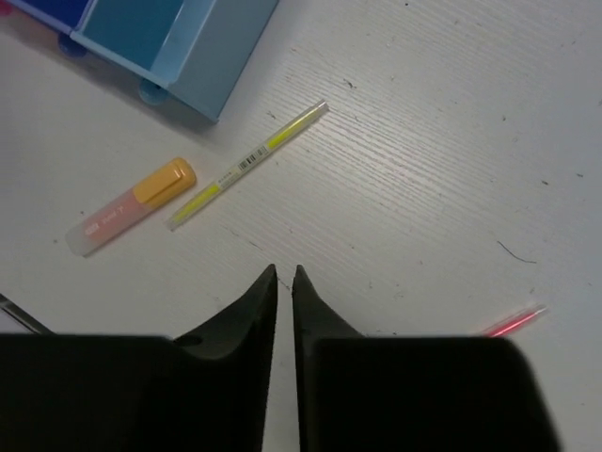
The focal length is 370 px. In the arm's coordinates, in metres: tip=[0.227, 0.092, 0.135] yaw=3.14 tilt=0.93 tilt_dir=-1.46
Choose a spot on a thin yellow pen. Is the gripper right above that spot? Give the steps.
Thin yellow pen: at (249, 165)
Going straight down, the gripper lands at: (318, 259)
Error right in the image ≈ -0.052 m
Error up in the image ≈ 0.071 m
Image right, in the arm's axes = (cos(yaw), sin(yaw)) = (cos(3.14), sin(3.14)) = (-1.000, 0.002)
Image up, in the arm's axes = (-sin(yaw), cos(yaw)) = (-0.002, -1.000)
Move = error right * image right + error up * image up = -0.052 * (-1.000, 0.002) + 0.071 * (-0.002, -1.000) = (0.052, -0.071) m
Goal = tip + move = (0.227, 0.092) + (0.052, -0.071) = (0.279, 0.021) m
Distance to move = sqrt(0.052^2 + (-0.071)^2) = 0.088 m
Lined up (within 0.02 m)? 0.088 >= 0.02, so no
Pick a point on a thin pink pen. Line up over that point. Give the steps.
Thin pink pen: at (513, 322)
Going straight down, the gripper lands at: (318, 259)
Error right in the image ≈ 0.134 m
Error up in the image ≈ -0.041 m
Image right, in the arm's axes = (cos(yaw), sin(yaw)) = (cos(3.14), sin(3.14)) = (-1.000, 0.002)
Image up, in the arm's axes = (-sin(yaw), cos(yaw)) = (-0.002, -1.000)
Move = error right * image right + error up * image up = 0.134 * (-1.000, 0.002) + (-0.041) * (-0.002, -1.000) = (-0.134, 0.041) m
Goal = tip + move = (0.227, 0.092) + (-0.134, 0.041) = (0.093, 0.133) m
Distance to move = sqrt((-0.134)^2 + 0.041^2) = 0.140 m
Lined up before moving (within 0.02 m)? 0.140 >= 0.02, so no
